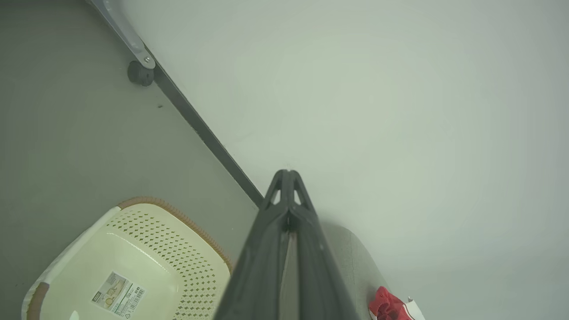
Which one's nearer, the point at (x=164, y=292) or the sticker label at (x=118, y=295)? Reply in plain English. Looks like the sticker label at (x=118, y=295).
Distance, the point at (x=334, y=80) to the basket at (x=155, y=227)? Reply in plain English. Straight line: 53.2 centimetres.
Give the depth of the point at (x=325, y=130) relative to the camera. Reply in plain English. 62.8 centimetres, roughly.
How distant is the point at (x=491, y=76) from the sticker label at (x=118, y=295)? Reply in plain English. 92.9 centimetres or so.
At what distance from the camera does the basket at (x=155, y=227) appear? Reply in plain English. Approximately 41.7 centimetres.
Which object, the point at (x=122, y=281) or the point at (x=483, y=105), has more distance to the camera? Reply in plain English. The point at (x=483, y=105), it's more distant.
Tell me the distance between the point at (x=164, y=292) and the point at (x=106, y=105). Reply in plain English. Looks like 45.2 centimetres.
